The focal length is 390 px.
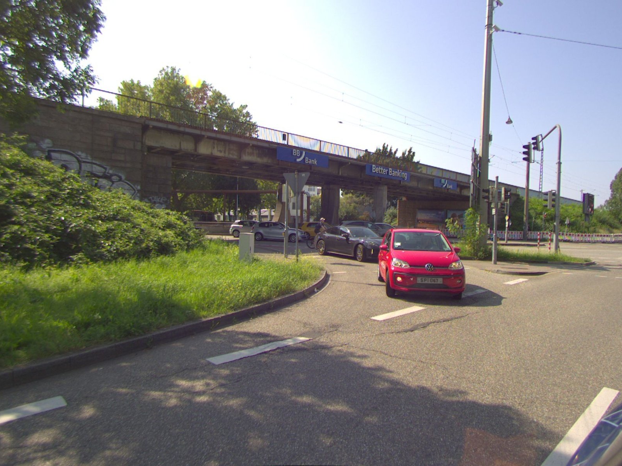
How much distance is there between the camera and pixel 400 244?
397 inches

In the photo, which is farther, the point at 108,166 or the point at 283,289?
the point at 108,166

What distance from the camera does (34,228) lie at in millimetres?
8559

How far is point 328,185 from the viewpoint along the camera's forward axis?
3644cm

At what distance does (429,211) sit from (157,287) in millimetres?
48321

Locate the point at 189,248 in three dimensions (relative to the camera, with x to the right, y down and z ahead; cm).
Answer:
(-395, 48, 1247)

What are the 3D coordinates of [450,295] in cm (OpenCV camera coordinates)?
(303, 131, 846)

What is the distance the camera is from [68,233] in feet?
31.2

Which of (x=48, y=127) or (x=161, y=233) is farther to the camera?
(x=48, y=127)

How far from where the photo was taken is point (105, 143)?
62.3 feet

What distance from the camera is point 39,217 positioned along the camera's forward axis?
9.00 m

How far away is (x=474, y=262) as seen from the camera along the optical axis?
622 inches

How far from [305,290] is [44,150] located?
15.7 m

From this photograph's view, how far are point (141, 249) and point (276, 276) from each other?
4530mm

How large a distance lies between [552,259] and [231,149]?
18.8 metres

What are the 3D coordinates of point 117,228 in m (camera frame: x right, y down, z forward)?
(-5.13, -0.11, 10.11)

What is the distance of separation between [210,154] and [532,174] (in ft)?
133

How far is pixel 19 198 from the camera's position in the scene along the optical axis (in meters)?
9.72

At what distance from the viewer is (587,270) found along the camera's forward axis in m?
13.4

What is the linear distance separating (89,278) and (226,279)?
2613 millimetres

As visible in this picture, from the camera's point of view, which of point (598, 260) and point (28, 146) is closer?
point (28, 146)

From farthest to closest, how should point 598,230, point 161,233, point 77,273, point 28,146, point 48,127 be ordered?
point 598,230 → point 48,127 → point 28,146 → point 161,233 → point 77,273

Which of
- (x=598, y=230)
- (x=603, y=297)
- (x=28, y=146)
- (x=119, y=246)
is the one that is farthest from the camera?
(x=598, y=230)
